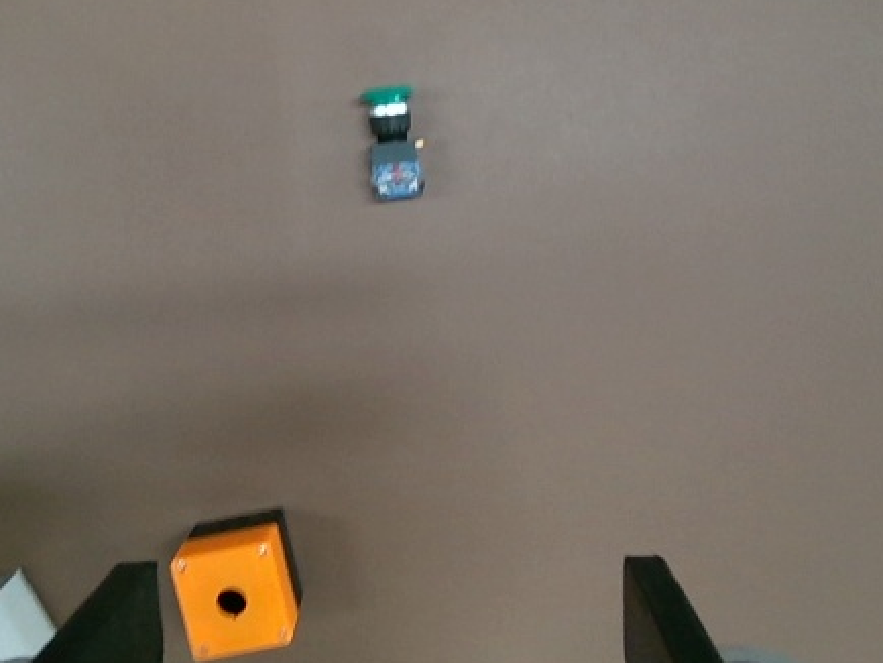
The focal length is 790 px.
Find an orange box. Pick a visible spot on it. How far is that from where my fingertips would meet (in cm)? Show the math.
Where the fingertips would meet: at (392, 572), depth ≈ 16.4 cm
Orange box: at (232, 568), depth ≈ 56.1 cm
Forward = object depth - fingertip depth = 56.1 - 16.4 = 39.7 cm
Right of the fingertips ≈ -14.0 cm
Down from the fingertips ≈ 14.3 cm
Distance = sqrt(forward^2 + right^2 + down^2) = sqrt(39.7^2 + (-14.0)^2 + 14.3^2) = 44.5 cm
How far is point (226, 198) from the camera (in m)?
0.584
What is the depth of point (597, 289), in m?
0.603
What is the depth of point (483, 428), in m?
0.617
